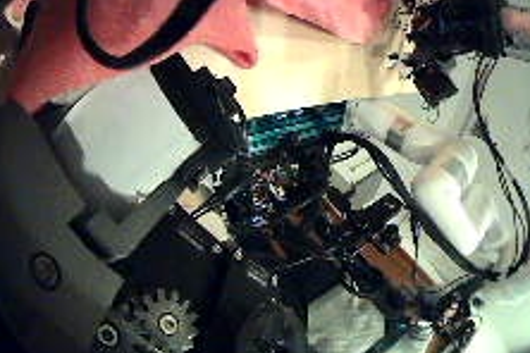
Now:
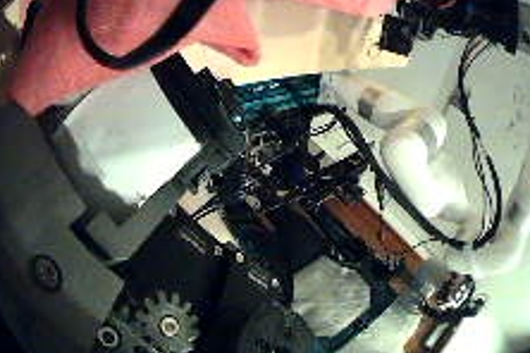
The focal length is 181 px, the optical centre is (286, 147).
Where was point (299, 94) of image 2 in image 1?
[322, 120]
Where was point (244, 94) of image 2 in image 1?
[264, 123]
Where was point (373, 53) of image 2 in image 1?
[394, 78]
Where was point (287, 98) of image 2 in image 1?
[307, 127]
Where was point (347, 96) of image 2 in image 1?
[373, 123]
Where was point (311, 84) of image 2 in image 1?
[335, 111]
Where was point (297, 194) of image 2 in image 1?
[330, 244]
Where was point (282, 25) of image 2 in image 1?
[313, 48]
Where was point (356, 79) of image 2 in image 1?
[382, 106]
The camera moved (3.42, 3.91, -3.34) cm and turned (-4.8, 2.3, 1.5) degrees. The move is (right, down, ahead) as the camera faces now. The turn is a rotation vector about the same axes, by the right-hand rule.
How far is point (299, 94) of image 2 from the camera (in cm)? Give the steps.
Match in image 1: (322, 120)
Lens distortion: small
With the camera's turn undone = (322, 120) rotated by (4.8, -2.3, -1.5) degrees = (314, 104)
Disparity in x = 314 − 299 = 15 px
Pixels from centre = 314 − 286 = 28 px
Depth = (focal length × move right − pixels from centre × move ahead) ÷ disparity = (181 × 3.42 − 28 × (-3.34)) ÷ 15 = (619.02 − (-93.52)) ÷ 15 = 712.54 ÷ 15 = 47.5 cm
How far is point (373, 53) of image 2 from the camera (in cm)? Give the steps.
Match in image 1: (394, 78)
Lens distortion: too large to triangulate
Estimated depth ≈ 45.5 cm
